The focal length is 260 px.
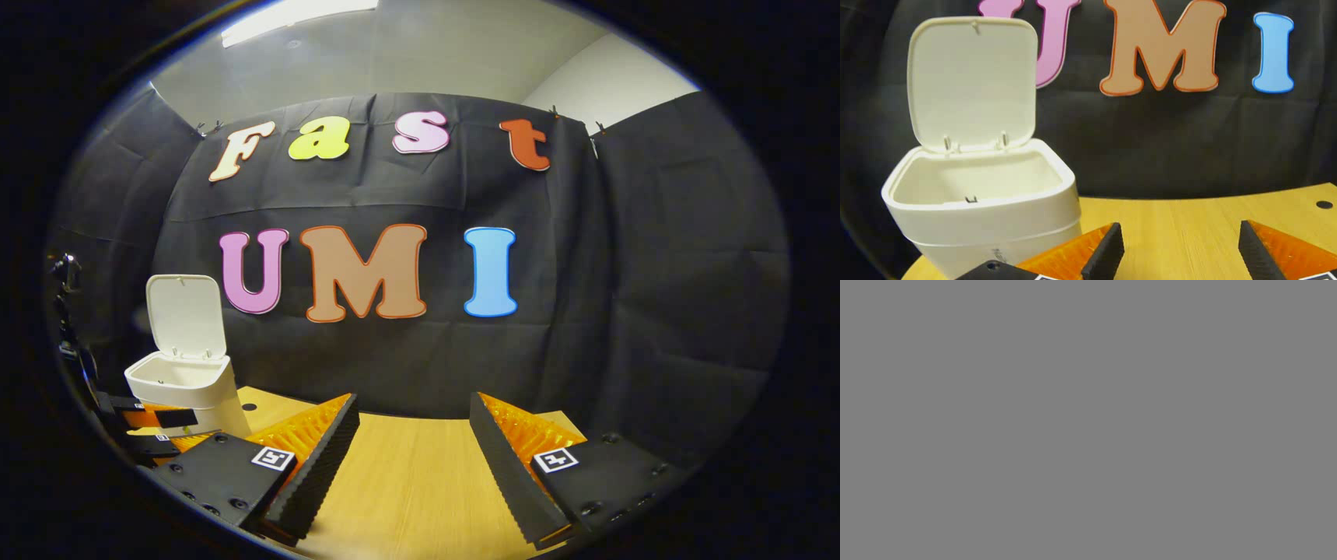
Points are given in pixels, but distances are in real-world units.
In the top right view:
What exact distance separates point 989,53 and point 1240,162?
0.71m

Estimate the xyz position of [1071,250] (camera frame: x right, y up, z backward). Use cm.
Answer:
(-1.5, -6.7, -12.4)

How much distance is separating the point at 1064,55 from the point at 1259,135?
0.61 meters

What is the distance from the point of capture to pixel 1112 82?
23.72 inches

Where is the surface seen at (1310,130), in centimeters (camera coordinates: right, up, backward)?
(66.2, 1.0, -53.0)

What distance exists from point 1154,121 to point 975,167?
461mm

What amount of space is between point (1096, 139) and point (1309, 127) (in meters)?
0.65

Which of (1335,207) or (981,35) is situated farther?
(1335,207)

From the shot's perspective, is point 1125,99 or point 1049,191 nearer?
point 1049,191

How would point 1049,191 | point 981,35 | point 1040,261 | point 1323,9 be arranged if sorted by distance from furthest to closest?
point 1323,9, point 981,35, point 1049,191, point 1040,261

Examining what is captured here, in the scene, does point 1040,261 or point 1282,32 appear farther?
point 1282,32

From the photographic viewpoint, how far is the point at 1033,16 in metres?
0.58

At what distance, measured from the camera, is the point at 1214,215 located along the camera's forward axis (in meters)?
0.53

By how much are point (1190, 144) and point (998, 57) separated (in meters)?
0.55

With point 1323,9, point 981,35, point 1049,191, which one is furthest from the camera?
point 1323,9

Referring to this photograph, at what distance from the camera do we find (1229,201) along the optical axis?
57.7cm

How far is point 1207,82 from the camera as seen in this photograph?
568 millimetres

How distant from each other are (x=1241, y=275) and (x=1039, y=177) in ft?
1.27

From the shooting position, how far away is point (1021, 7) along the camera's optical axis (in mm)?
572

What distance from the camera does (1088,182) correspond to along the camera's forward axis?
2.366ft

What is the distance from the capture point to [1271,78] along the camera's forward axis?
518 mm

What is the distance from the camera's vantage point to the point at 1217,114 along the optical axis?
0.60 meters

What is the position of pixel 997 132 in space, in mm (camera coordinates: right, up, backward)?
(-137, 8, -351)
